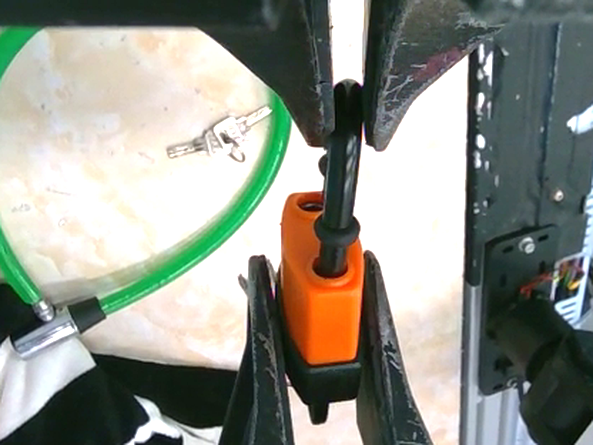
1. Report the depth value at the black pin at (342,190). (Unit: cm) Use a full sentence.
The black pin at (342,190) appears at a camera distance of 13.7 cm.
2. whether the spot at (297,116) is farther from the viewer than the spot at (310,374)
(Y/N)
N.
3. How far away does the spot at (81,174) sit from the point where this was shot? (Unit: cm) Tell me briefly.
The camera depth at the spot at (81,174) is 38.7 cm.
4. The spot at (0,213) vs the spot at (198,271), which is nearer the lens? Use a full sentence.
In this photo, of the spot at (0,213) and the spot at (198,271), the one closer to the camera is the spot at (0,213).
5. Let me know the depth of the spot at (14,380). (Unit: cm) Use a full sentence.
The spot at (14,380) has a depth from the camera of 40.3 cm.
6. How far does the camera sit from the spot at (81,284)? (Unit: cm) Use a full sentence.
The estimated depth of the spot at (81,284) from the camera is 42.8 cm.
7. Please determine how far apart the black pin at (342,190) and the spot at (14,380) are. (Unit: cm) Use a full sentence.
The distance from the black pin at (342,190) to the spot at (14,380) is 34.4 cm.
